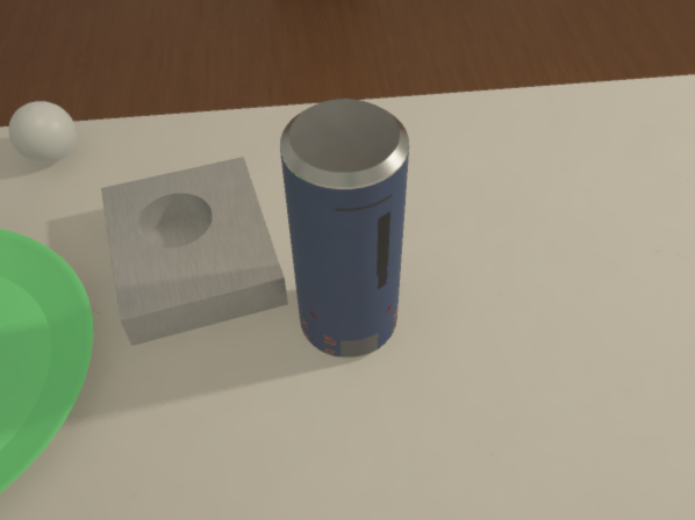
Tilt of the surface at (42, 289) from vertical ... 66°
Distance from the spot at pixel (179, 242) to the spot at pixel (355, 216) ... 7 inches
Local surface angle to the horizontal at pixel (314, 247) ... 90°
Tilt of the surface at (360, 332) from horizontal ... 90°
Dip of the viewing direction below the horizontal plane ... 51°
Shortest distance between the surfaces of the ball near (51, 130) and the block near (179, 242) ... 2 inches
